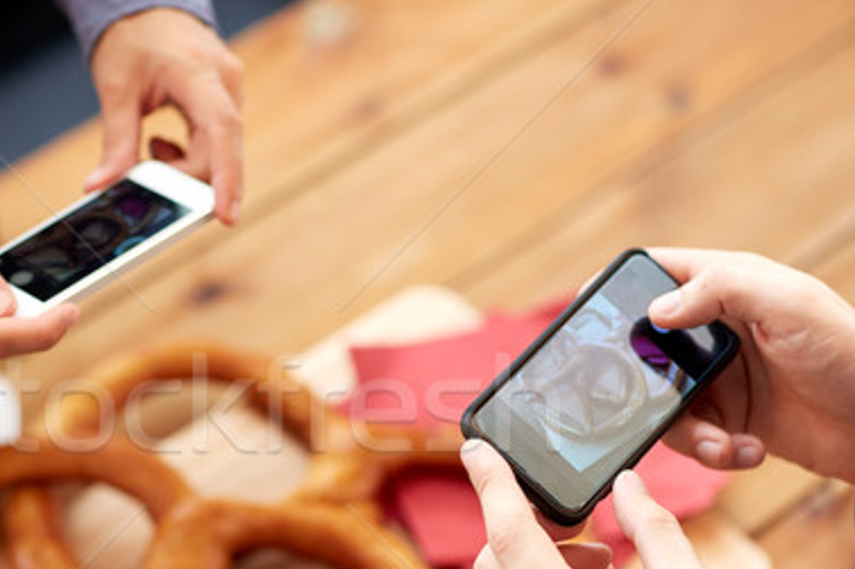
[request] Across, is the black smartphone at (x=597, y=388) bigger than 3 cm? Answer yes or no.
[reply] Yes.
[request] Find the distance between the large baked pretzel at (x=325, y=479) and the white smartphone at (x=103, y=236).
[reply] 16.2 cm.
